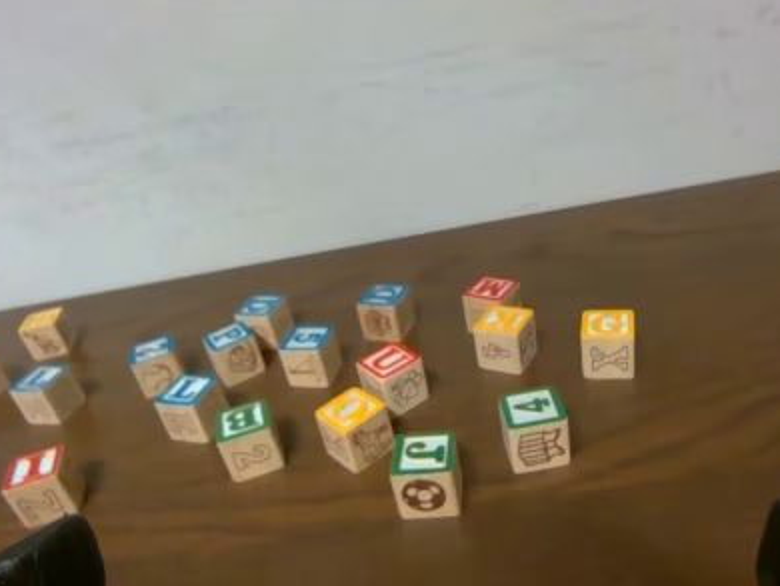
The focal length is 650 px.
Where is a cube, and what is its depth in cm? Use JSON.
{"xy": [533, 409], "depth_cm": 33.1}
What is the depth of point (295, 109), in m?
0.56
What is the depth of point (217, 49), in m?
0.54
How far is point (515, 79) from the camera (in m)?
0.56
